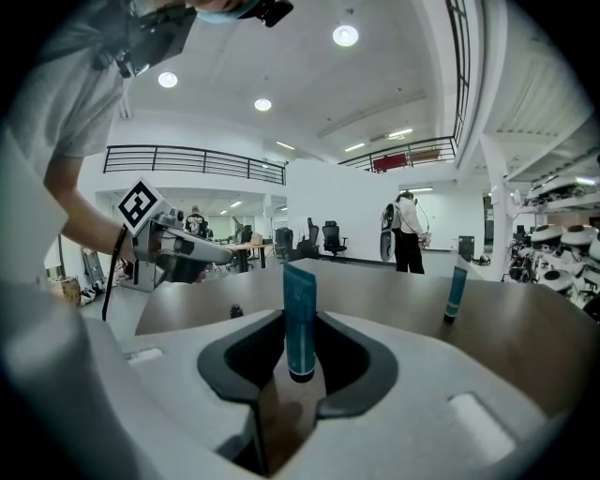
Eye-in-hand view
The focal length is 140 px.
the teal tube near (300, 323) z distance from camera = 0.092 m.
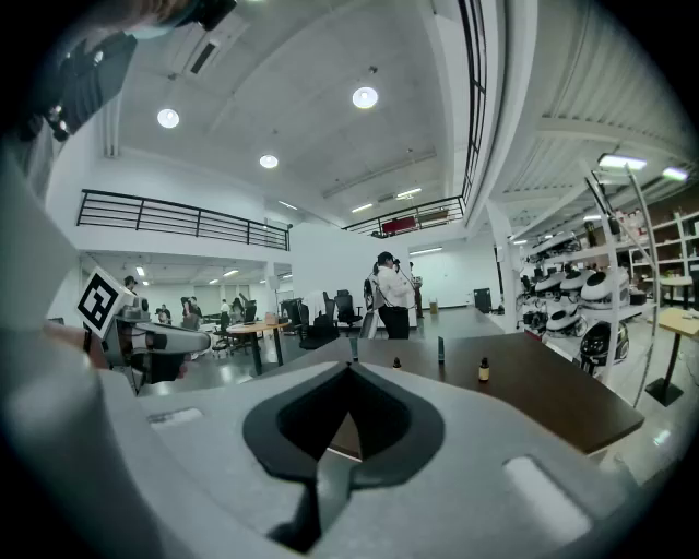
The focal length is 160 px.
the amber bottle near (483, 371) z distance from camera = 0.386 m.
